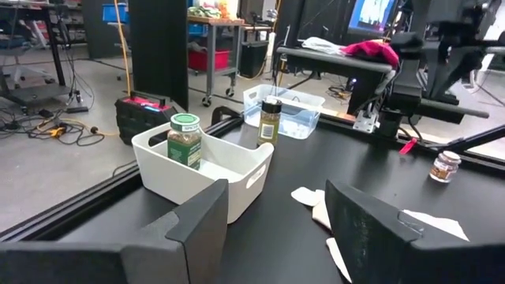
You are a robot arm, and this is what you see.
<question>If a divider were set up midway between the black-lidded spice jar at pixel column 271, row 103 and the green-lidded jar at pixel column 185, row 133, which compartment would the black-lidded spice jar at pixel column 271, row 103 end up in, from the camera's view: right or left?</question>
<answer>right</answer>
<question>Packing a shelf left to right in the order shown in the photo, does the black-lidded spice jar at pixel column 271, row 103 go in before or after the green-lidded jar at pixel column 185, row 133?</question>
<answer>after</answer>
